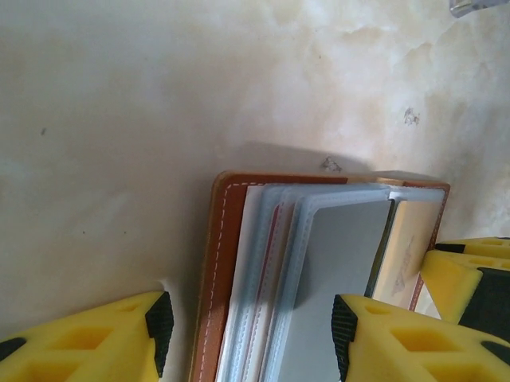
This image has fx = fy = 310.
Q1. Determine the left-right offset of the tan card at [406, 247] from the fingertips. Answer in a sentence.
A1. The lateral shift required before the jaws line up with the tan card at [406, 247] is 75 mm right.

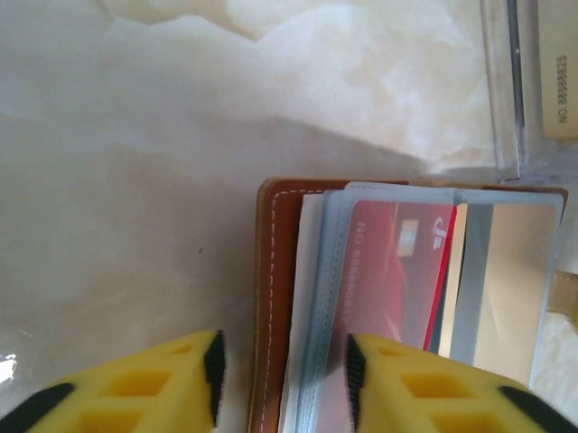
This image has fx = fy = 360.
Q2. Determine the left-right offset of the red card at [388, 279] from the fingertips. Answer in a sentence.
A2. The lateral shift required before the jaws line up with the red card at [388, 279] is 29 mm right.

